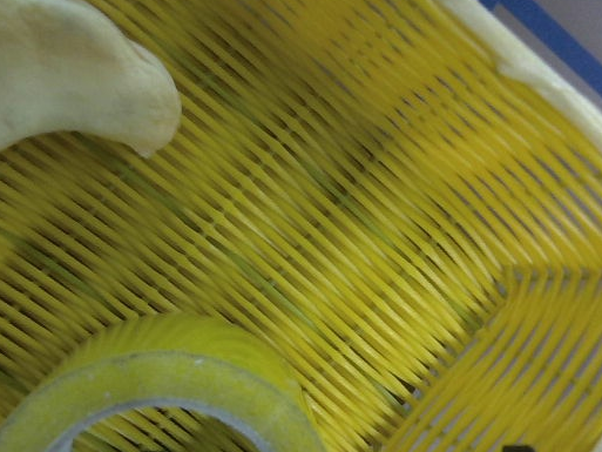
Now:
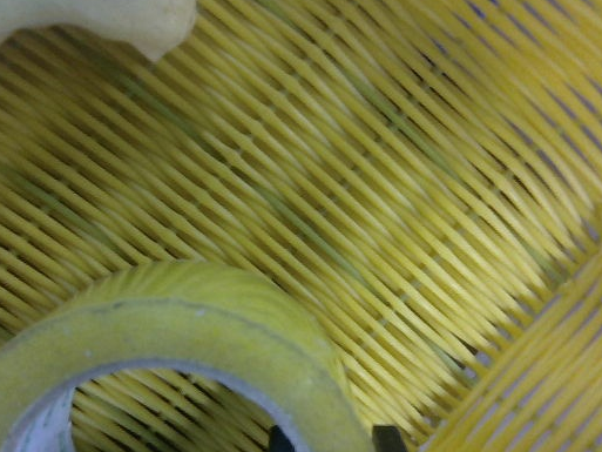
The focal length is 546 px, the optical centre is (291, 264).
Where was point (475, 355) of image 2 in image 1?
[410, 389]
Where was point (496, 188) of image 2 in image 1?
[423, 253]
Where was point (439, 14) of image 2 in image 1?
[375, 116]
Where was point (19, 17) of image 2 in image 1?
[39, 126]
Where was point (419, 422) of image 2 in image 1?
[363, 447]
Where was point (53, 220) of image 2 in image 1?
[52, 279]
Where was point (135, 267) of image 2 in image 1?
[125, 320]
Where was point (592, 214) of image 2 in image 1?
[500, 273]
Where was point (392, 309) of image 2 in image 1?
[340, 352]
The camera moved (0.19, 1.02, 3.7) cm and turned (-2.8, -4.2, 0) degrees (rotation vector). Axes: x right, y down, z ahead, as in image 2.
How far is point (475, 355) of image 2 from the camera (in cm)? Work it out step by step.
In image 1: (410, 389)
Lens distortion: small
With the camera's turn undone = (410, 389) rotated by (2.8, 4.2, 0) degrees = (451, 363)
Shift in x = 451 − 475 = -24 px
Pixels from centre = 451 − 291 = 160 px
Depth = (focal length × move right − pixels from centre × move ahead) ÷ shift = (546 × 0.19 − 160 × 3.7) ÷ (-24) = (103.74 − 592) ÷ (-24) = -488.26 ÷ (-24) = 20.3 cm
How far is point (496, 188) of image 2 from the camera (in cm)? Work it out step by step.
In image 1: (423, 253)
Lens distortion: small
With the camera's turn undone = (423, 253) rotated by (2.8, 4.2, 0) degrees = (467, 226)
Shift in y = 226 − 188 = 38 px
Pixels from centre = 226 − 264 = -38 px
Depth = (focal length × move down − pixels from centre × move ahead) ÷ shift = (546 × 1.02 − (-38) × 3.7) ÷ 38 = (556.92 − (-140.6)) ÷ 38 = 697.52 ÷ 38 = 18.4 cm
